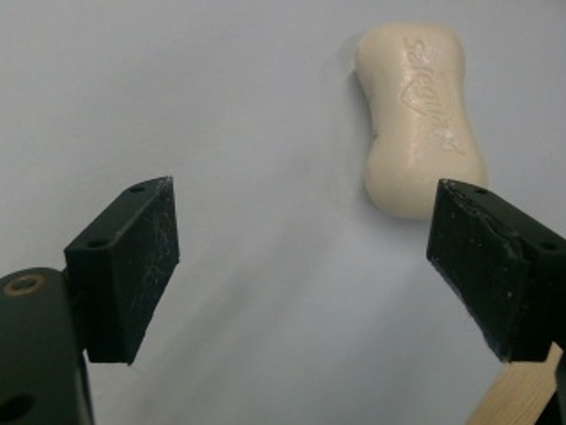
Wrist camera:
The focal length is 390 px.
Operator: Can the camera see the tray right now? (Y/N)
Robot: N
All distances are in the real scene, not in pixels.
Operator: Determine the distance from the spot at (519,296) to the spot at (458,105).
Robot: 111 millimeters
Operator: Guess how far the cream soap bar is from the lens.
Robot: 158 millimeters
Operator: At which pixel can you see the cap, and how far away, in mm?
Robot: no cap visible
